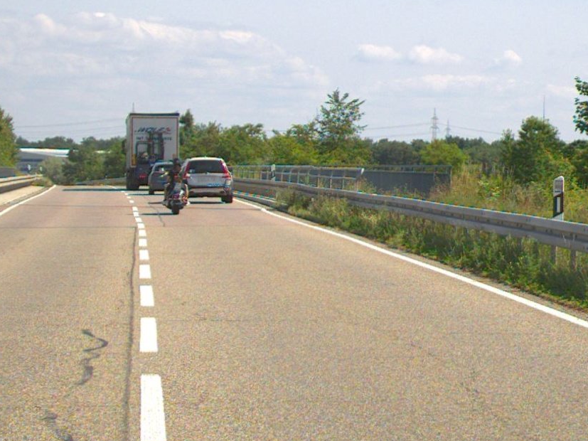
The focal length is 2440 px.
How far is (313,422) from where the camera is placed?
13.9m

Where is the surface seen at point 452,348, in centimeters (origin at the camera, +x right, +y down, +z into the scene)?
(124, 100, 1914)

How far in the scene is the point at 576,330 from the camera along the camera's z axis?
67.9ft

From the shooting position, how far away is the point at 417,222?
43.9m

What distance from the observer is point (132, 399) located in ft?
49.8

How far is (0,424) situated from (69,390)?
2.12m

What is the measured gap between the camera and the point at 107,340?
19.9m

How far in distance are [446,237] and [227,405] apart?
23.5 m

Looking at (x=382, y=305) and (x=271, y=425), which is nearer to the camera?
(x=271, y=425)

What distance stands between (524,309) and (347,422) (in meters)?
10.1

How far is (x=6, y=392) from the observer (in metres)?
15.6

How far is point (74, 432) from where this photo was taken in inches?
525

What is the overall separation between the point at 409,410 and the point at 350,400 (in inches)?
25.1

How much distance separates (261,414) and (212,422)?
517 mm

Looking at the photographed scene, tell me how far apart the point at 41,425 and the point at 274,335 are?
691 centimetres

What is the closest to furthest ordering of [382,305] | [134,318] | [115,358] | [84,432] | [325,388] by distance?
[84,432] → [325,388] → [115,358] → [134,318] → [382,305]

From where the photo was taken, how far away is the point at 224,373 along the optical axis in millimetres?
17056

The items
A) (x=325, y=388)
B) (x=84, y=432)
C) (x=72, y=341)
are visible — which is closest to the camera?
(x=84, y=432)

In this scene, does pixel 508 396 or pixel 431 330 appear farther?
pixel 431 330

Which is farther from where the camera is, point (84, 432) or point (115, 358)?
point (115, 358)

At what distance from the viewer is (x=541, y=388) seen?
52.0 feet

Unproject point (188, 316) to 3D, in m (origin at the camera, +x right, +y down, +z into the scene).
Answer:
(-0.99, 0.90, 22.85)

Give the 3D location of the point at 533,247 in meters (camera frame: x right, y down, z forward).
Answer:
(2.98, 0.34, 30.30)
